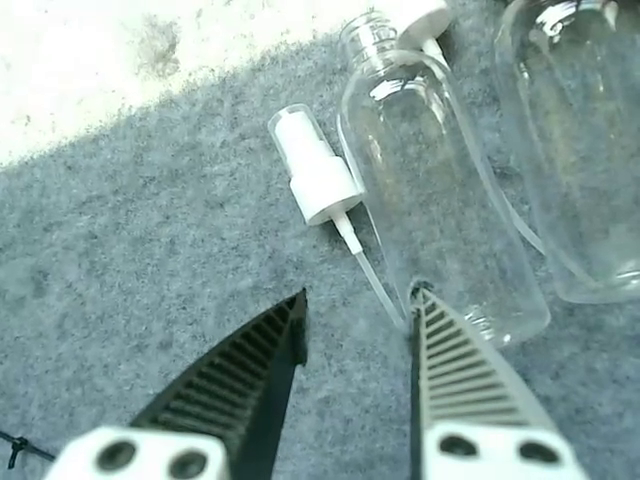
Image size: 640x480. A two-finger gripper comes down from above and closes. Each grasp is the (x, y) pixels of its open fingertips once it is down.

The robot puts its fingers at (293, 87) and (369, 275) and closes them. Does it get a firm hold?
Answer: Yes

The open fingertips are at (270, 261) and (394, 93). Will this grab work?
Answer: No

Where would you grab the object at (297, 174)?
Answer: [[273, 208], [380, 154]]

